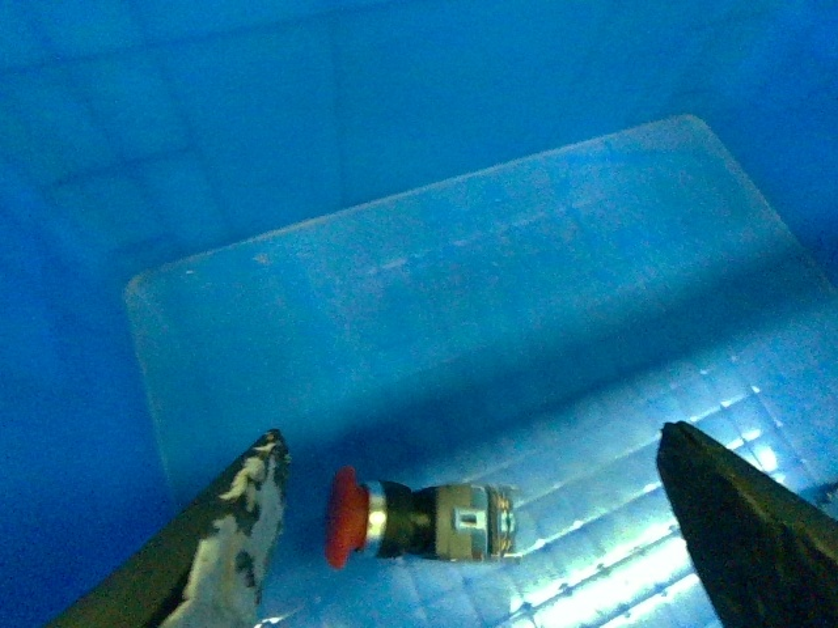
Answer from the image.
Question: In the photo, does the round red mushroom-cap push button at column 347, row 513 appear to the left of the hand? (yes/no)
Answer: yes

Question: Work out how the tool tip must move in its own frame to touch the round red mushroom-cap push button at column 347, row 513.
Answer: 1.6 in left / 3.7 in down / 2.6 in forward

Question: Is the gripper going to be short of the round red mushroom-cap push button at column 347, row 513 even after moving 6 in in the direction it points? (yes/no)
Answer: no

